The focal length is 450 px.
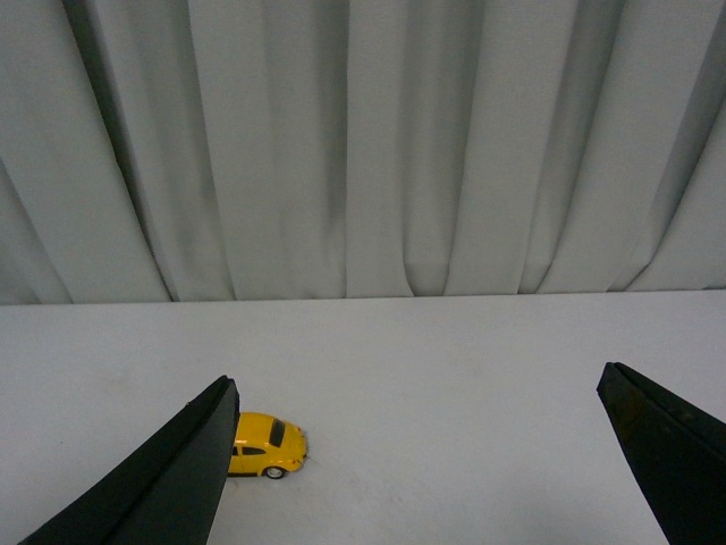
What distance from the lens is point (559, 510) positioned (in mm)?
355

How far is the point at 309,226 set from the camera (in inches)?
21.39

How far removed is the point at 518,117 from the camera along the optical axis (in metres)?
0.459

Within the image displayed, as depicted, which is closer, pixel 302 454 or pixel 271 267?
pixel 302 454

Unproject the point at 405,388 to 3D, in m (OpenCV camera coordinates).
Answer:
(0.044, 0.116, 0.473)

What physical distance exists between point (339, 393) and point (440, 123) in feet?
0.997

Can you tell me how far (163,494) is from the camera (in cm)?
6.9

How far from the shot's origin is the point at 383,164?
1.605 ft

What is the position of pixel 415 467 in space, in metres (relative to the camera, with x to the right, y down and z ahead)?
(0.045, 0.164, 0.389)

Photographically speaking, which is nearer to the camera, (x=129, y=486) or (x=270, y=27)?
(x=129, y=486)

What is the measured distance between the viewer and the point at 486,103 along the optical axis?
45.2cm

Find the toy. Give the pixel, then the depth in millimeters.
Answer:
(267, 445), 344 millimeters

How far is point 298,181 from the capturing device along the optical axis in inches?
20.01

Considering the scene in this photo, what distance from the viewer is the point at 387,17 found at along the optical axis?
406mm

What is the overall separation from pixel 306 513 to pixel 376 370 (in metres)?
0.176

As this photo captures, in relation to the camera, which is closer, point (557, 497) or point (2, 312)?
point (557, 497)

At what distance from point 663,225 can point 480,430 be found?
1.198 feet
